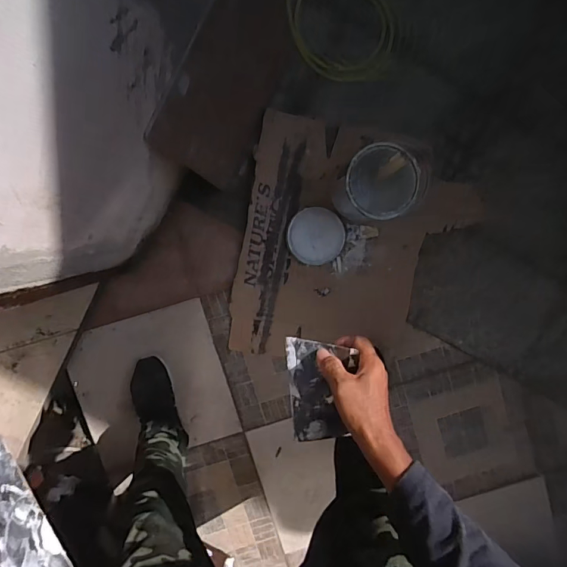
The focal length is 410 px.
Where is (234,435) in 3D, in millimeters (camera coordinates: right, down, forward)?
(-144, 449, 1211)

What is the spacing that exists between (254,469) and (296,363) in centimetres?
84.9

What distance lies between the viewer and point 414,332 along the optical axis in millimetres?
1210

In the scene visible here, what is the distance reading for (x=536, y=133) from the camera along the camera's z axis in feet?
3.83

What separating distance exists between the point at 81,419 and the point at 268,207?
0.82 meters

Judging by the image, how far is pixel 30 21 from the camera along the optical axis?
0.33m

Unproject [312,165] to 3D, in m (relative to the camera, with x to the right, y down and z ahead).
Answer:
(0.081, -0.322, 1.121)

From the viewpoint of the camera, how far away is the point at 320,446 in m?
1.22

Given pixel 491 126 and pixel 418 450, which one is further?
pixel 418 450

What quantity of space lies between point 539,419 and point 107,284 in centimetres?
135.4

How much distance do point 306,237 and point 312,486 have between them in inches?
29.28

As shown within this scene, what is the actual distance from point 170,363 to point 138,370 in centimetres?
10.2

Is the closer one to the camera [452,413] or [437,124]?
[437,124]

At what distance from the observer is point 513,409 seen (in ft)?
4.21

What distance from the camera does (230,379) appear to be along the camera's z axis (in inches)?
46.55

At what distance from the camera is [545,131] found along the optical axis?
3.772 ft

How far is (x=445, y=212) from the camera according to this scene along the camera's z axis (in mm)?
1158

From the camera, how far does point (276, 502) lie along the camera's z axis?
125.1 centimetres

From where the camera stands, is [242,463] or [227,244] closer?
[227,244]

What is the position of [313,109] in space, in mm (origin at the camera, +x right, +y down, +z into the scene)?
(83, -481, 1129)

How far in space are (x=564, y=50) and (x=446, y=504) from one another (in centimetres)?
123.1
